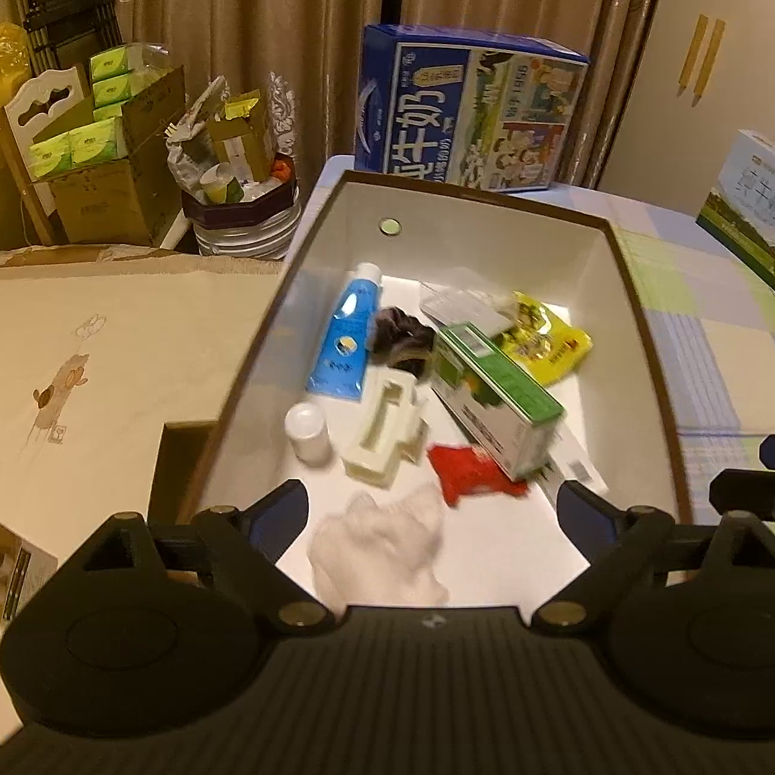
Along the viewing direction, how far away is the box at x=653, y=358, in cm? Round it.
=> around 27 cm
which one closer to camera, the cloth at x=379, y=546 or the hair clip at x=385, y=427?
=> the cloth
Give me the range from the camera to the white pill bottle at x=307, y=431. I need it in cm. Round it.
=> around 27 cm
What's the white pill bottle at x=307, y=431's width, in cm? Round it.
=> around 3 cm
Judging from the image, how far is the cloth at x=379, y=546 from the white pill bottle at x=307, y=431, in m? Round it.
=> around 0.09 m
